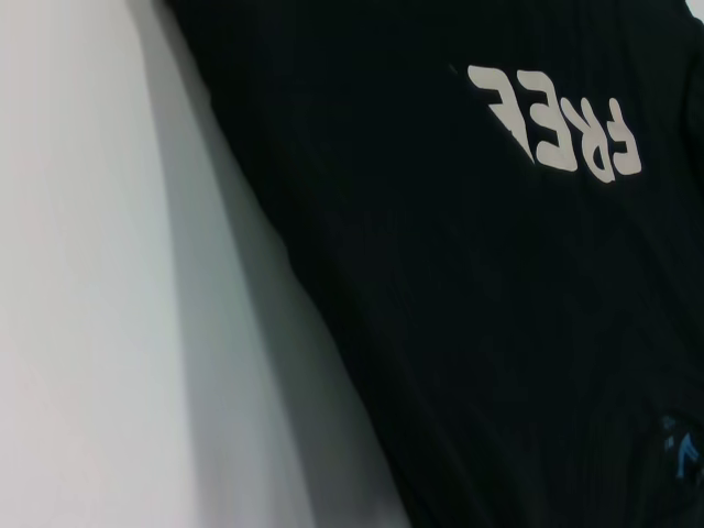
Which is at a greater distance from the camera, the point at <47, 272> or the shirt @ <462, 308>? Reply in plain English.
Answer:
My answer is the shirt @ <462, 308>.
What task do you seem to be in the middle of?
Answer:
I seem to be handling or folding a piece of clothing laid on a white surface.
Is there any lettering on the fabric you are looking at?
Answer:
Yes, there is pale lettering on the dark fabric.
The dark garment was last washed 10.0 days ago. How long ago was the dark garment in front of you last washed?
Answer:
10.0 days ago
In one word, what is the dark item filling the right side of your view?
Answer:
Shirt
